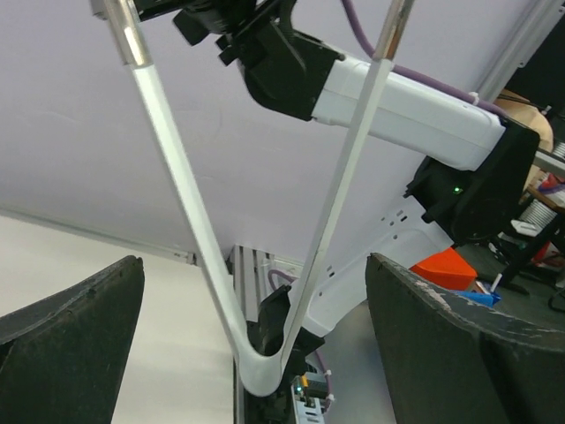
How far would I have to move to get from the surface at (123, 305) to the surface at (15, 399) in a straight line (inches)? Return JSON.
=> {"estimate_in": 2}
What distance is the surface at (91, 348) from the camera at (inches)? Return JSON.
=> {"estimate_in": 4}
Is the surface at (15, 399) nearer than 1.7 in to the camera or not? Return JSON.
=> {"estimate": false}
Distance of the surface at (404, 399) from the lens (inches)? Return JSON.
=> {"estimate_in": 4}
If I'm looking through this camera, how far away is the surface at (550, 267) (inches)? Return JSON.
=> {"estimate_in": 140}
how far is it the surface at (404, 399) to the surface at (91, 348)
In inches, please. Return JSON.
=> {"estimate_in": 3}
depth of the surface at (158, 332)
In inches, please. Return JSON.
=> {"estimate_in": 21}
